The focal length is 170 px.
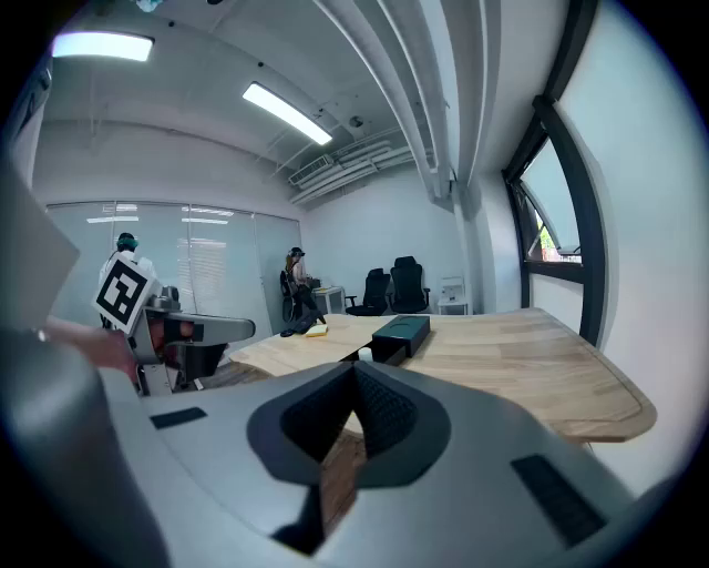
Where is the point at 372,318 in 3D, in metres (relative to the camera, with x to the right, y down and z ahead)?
(0.113, 0.238, 1.026)

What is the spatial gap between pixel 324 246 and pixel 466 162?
113.50 inches

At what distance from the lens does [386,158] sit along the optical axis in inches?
89.13

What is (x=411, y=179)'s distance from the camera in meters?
2.54

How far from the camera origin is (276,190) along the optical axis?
3070mm

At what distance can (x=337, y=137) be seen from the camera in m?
2.44

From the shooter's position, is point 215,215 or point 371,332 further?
point 215,215

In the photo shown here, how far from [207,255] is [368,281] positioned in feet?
8.68

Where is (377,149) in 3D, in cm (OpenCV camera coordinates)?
(37.0, -215.3, 231.5)

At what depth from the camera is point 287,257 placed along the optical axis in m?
2.78

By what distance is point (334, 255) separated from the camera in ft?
11.21

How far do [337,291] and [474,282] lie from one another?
235.2 centimetres

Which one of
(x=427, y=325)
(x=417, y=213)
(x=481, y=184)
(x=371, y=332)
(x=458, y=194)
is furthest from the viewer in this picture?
(x=417, y=213)

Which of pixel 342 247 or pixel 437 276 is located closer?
pixel 437 276

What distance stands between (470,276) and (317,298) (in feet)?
9.59

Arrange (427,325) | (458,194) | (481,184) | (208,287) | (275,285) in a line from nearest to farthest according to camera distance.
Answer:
1. (427,325)
2. (481,184)
3. (458,194)
4. (208,287)
5. (275,285)

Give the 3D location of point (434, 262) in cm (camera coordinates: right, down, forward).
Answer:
(129.1, -29.7, 253.4)

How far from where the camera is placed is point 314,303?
9.350ft

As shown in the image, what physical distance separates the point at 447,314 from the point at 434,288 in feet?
1.56

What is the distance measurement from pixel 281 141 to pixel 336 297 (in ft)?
10.50

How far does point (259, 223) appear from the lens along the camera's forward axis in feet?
9.21

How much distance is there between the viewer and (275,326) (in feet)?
9.60

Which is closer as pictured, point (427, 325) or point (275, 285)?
point (427, 325)
